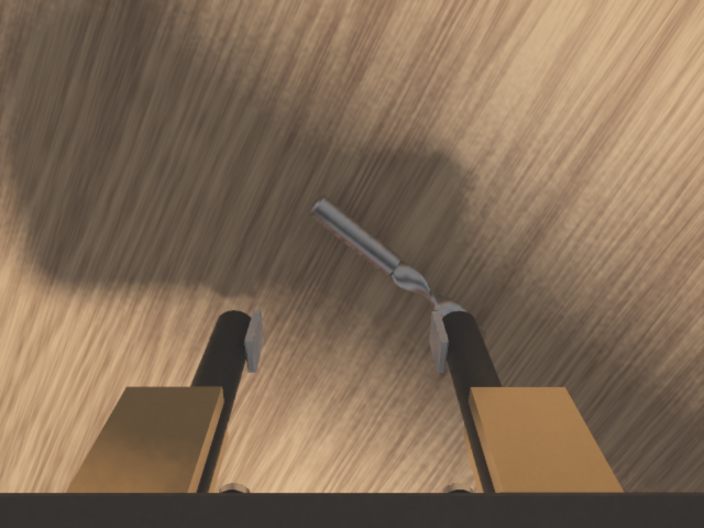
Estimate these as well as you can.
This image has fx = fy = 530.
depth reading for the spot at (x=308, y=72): 142 mm
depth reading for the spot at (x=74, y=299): 167 mm
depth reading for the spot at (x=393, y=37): 139 mm
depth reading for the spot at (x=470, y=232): 159 mm
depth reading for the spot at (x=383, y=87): 144 mm
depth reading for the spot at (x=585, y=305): 168 mm
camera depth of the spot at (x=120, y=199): 155 mm
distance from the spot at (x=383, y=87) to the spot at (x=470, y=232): 50 mm
